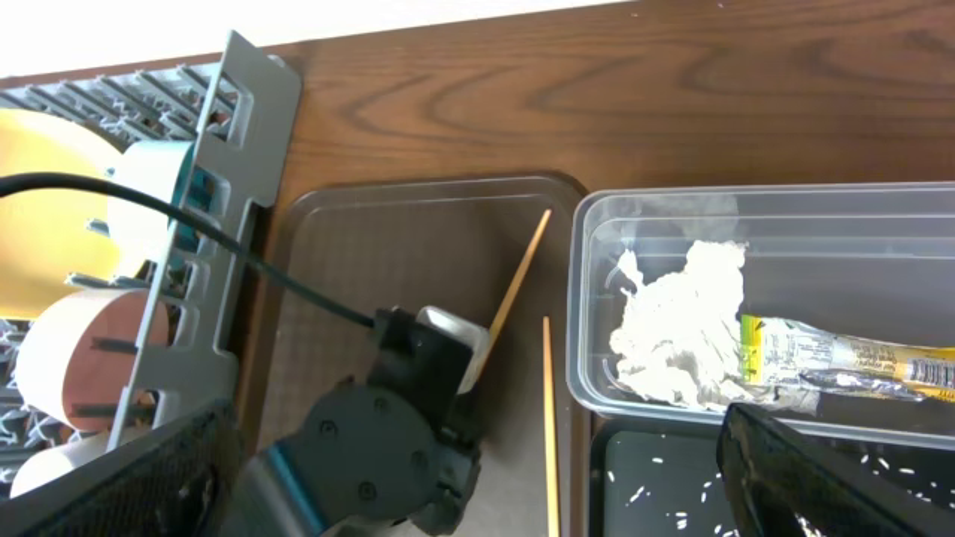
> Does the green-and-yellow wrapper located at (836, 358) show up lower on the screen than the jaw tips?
No
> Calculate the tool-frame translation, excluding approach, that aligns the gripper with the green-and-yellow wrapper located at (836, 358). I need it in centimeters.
Right by 22.6 centimetres; down by 10.6 centimetres
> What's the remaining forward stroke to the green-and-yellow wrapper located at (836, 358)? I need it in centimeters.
17.9 centimetres
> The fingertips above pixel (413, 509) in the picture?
Yes
